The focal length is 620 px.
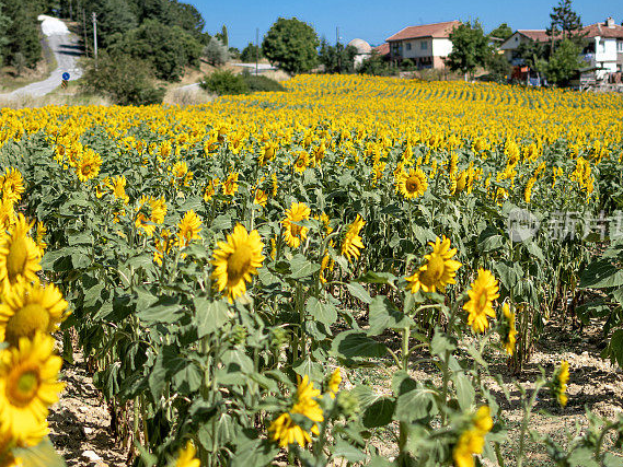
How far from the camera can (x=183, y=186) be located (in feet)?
18.3

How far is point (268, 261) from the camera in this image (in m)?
3.46

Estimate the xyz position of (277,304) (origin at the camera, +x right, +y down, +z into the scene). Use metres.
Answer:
(-0.21, 0.43, 3.80)

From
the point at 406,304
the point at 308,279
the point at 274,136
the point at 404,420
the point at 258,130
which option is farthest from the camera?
the point at 258,130

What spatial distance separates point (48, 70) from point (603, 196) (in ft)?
225

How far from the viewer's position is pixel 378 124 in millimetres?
14589

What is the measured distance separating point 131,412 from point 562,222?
4.22 meters

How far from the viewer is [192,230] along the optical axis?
2.96 metres

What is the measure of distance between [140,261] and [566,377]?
6.21 feet

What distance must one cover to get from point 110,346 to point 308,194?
3.05 metres

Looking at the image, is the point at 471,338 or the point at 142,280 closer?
the point at 142,280

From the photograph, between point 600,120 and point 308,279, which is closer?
point 308,279

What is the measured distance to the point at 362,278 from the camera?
2855 millimetres

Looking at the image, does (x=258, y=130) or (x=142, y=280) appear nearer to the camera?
(x=142, y=280)

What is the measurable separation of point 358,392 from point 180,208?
7.02ft

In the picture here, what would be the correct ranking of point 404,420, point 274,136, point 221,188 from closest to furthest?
1. point 404,420
2. point 221,188
3. point 274,136

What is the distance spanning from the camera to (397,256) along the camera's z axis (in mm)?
5819

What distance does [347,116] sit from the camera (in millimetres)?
16971

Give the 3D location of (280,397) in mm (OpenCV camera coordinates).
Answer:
(-122, 655, 2498)

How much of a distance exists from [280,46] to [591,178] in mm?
75461

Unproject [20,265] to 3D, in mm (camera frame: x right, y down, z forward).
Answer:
(-914, 99, 1958)

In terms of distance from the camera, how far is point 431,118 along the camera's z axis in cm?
2046

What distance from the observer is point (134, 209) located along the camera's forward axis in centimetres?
380
